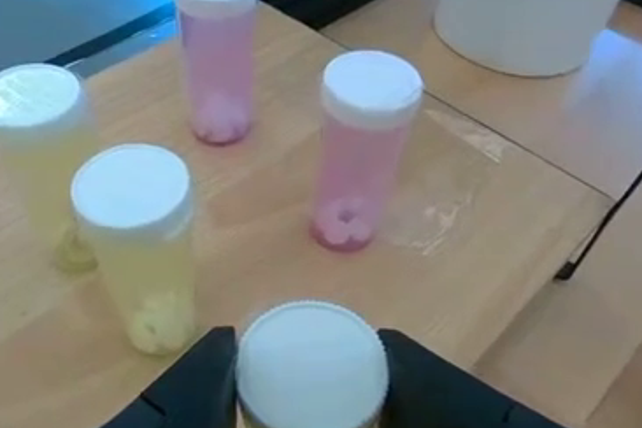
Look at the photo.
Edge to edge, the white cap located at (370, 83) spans 26 millimetres.
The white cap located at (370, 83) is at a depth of 150 millimetres.
